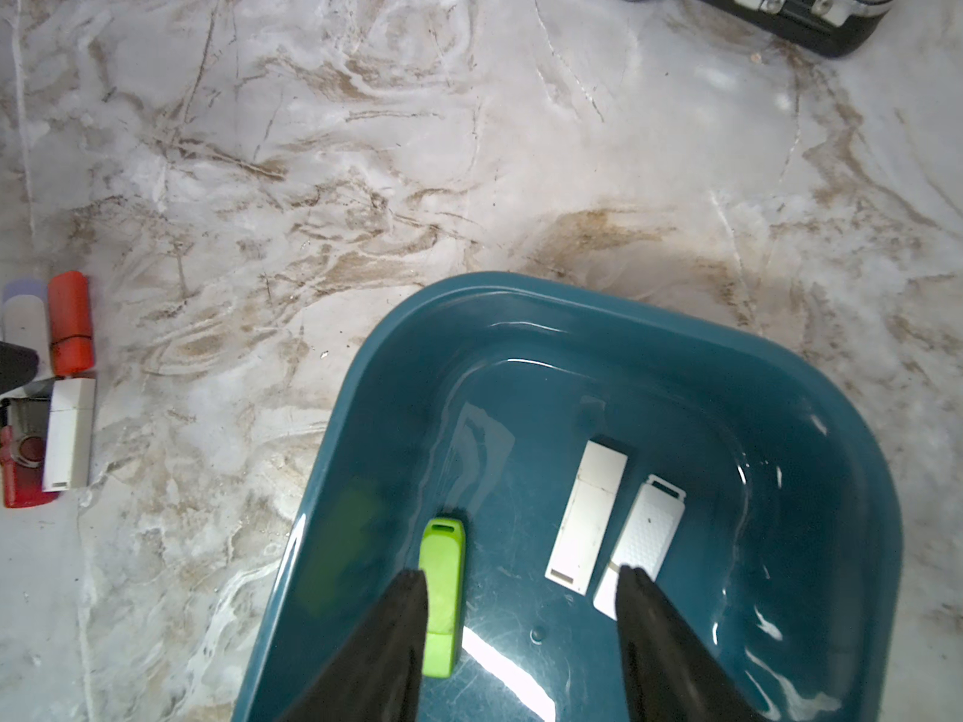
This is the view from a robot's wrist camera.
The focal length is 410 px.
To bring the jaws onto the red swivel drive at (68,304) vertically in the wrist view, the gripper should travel 0.4 inches up.
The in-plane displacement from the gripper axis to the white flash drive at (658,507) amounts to 2.1 inches right and 1.4 inches down.
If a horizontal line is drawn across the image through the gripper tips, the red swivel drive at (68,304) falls above it.
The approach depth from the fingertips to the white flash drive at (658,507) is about 2.3 inches.
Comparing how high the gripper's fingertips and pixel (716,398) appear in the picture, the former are lower.
